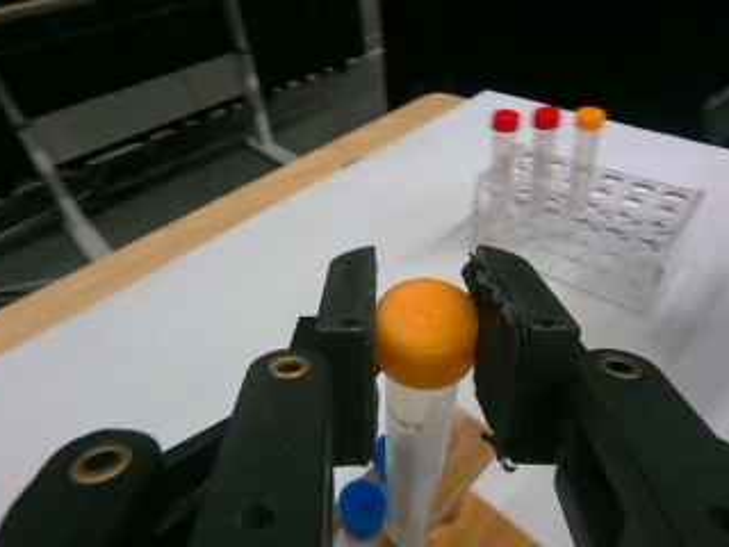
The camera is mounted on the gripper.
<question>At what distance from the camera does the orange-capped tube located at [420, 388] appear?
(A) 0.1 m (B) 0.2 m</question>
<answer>(A)</answer>
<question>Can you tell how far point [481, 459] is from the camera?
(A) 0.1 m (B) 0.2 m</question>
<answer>(B)</answer>
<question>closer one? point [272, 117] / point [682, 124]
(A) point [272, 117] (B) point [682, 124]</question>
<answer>(B)</answer>
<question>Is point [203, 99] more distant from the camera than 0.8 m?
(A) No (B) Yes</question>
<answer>(B)</answer>
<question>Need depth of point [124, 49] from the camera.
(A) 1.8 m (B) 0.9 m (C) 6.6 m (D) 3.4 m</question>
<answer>(A)</answer>
